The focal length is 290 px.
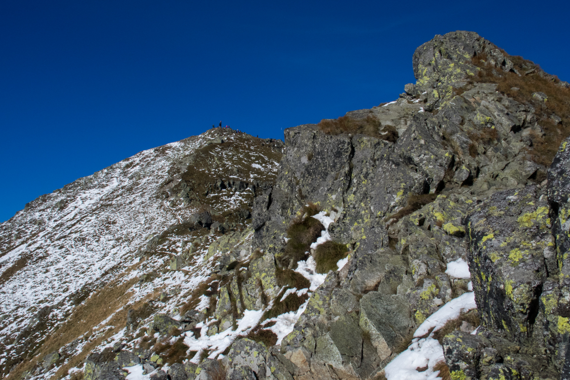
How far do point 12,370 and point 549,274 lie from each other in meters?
47.9

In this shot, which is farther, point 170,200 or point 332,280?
point 170,200

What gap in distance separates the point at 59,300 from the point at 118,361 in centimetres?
3485

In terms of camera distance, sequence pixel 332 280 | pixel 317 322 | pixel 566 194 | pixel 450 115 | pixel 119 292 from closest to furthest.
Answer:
pixel 566 194 < pixel 317 322 < pixel 332 280 < pixel 450 115 < pixel 119 292

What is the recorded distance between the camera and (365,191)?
18500mm

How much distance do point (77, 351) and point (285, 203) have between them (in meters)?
25.9

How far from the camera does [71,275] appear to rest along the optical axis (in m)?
50.2

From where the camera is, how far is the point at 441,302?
9.66 metres

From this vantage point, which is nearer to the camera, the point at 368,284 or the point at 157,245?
the point at 368,284

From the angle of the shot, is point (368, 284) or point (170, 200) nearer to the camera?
point (368, 284)

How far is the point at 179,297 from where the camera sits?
1099 inches

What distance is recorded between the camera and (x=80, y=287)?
46000 mm

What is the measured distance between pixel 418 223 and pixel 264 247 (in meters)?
12.2

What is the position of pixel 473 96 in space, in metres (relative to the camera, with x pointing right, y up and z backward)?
(13.10, 6.51, -19.83)

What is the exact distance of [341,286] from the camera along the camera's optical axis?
13.7 meters

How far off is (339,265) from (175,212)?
53219 millimetres

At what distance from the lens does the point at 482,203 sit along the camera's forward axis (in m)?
9.09

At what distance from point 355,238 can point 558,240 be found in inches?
438

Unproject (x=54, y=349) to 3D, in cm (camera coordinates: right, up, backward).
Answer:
(-2585, -1792, -3206)

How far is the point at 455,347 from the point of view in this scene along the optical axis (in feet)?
21.9

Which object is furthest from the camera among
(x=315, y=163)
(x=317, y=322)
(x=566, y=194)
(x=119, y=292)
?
(x=119, y=292)

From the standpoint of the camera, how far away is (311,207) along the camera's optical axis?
21453 mm

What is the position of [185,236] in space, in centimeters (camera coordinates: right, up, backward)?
(-1734, -820, -4994)
